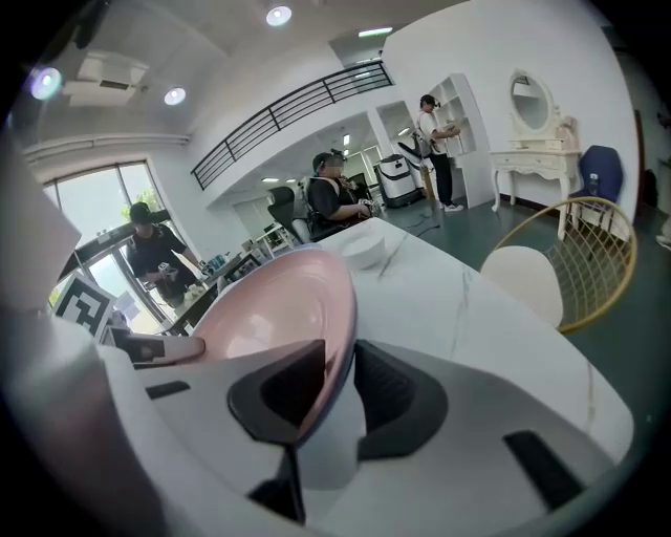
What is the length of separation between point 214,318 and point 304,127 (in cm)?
444.9

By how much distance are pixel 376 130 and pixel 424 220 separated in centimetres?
266.3

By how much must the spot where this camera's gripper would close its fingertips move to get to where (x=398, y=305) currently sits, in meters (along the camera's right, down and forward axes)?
(0.083, -0.002, 0.090)

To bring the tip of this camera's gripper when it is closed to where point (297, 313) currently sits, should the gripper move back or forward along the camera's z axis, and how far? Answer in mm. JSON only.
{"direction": "forward", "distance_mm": 51}

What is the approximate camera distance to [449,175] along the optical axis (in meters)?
1.81

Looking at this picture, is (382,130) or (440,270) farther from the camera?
(382,130)

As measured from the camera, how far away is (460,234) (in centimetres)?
151.1

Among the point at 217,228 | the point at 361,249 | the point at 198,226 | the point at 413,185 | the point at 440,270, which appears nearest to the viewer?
the point at 440,270

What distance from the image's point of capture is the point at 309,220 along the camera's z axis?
1.31m

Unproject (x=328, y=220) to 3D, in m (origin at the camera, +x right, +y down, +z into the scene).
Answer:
(-0.096, -0.367, 1.244)

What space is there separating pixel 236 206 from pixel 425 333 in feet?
22.84

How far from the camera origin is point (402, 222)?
2460mm

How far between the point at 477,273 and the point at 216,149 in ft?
19.40

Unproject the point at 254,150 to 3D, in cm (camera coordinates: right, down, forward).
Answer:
(-223.2, -299.4, 326.0)

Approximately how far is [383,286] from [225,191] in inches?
216.56

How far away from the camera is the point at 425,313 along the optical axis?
6.69 inches

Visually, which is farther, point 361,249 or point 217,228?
point 217,228

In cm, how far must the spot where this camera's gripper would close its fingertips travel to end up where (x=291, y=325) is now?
6.4

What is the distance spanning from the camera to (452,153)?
172.2 cm

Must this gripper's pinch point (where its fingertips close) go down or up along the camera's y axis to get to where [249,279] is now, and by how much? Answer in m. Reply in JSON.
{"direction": "up", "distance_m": 0.035}

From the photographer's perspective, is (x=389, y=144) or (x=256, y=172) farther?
(x=256, y=172)

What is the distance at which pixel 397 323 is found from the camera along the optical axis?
17.6 centimetres

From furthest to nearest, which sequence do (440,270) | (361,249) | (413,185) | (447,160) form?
(413,185) → (447,160) → (361,249) → (440,270)

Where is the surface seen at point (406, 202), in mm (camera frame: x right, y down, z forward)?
(1372, -1327, 3053)

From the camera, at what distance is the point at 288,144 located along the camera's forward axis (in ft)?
10.49

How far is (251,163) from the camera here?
341.0 cm

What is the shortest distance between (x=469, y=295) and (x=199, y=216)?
5.71 metres
